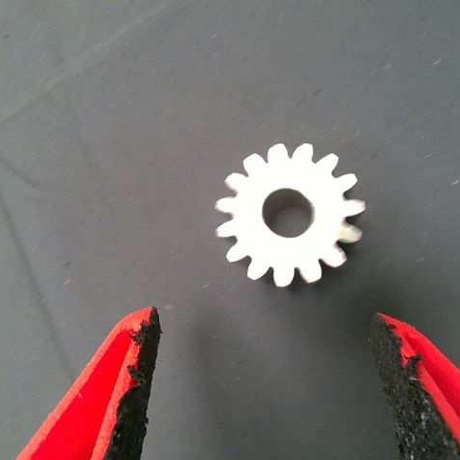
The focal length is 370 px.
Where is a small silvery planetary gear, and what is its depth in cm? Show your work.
Pixel: (304, 176)
Opposite edges: (290, 157), (290, 283)
Size in pixels = 283 − 157 = 126 px
Real size ≈ 3.9 cm
Distance from the camera = focal length × real size ÷ size in pixels = 370 × 3.9 ÷ 126 = 11.5 cm
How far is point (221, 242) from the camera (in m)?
0.14
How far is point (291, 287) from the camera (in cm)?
12.9
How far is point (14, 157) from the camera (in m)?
0.16
